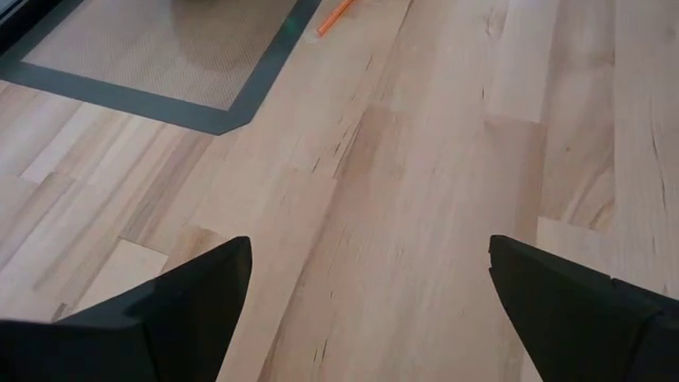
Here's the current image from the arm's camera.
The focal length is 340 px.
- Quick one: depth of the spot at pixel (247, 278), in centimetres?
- ~10.4 cm
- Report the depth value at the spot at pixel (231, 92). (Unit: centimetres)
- ~30.8 cm
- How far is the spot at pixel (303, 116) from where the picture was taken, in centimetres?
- ~29.0 cm
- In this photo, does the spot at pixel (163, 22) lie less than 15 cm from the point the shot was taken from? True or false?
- False
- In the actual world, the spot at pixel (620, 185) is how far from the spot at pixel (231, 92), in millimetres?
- ~317 mm
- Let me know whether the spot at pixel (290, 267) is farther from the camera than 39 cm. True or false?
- False
